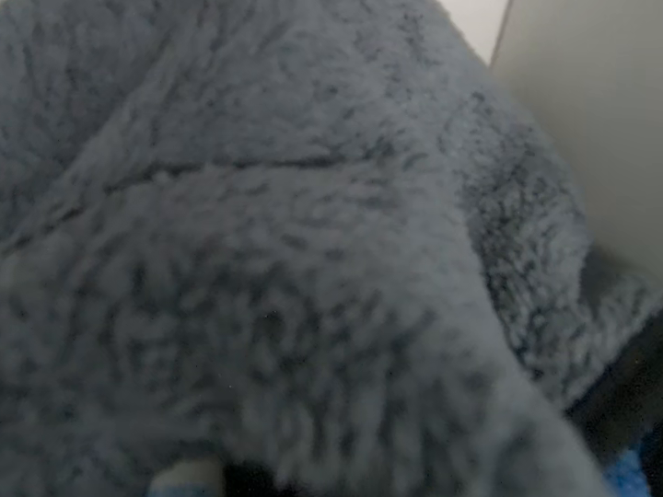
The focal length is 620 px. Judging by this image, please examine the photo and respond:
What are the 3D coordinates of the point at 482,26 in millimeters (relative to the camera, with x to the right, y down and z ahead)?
(32, -45, 128)

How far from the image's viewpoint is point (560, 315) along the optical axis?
9.0 cm

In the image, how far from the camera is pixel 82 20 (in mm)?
88

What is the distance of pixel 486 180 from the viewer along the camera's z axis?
0.095 metres

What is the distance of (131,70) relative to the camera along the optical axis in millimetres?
89

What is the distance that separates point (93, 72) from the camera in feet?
0.293

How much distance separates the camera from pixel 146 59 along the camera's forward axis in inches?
3.48

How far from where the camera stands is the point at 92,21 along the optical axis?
0.288ft

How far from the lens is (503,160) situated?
97 millimetres

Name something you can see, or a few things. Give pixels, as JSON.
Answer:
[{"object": "grey cloth", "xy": [232, 200]}]
